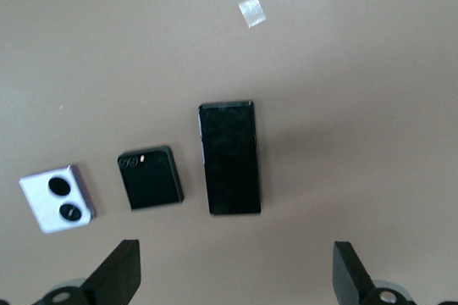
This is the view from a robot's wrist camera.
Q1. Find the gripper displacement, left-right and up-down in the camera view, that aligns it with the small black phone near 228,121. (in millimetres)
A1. Needs 29 mm left and 44 mm up to point at the small black phone near 228,121.

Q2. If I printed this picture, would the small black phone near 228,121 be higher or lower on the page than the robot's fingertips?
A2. The small black phone near 228,121 is higher in the picture.

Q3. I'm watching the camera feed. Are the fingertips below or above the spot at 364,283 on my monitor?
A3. In the image, the fingertips are above the spot at 364,283.

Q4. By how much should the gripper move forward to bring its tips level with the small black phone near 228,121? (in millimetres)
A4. The small black phone near 228,121 is 259 mm ahead.

